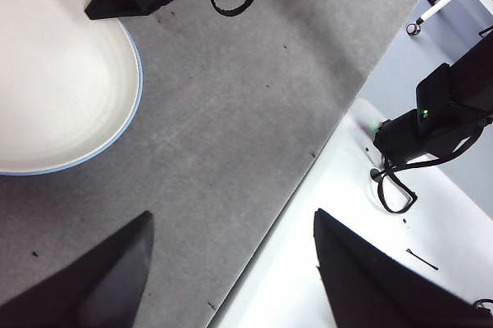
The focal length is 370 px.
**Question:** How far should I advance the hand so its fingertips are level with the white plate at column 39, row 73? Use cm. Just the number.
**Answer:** 21.6

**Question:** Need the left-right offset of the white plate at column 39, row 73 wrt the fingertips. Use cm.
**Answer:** left 17.0

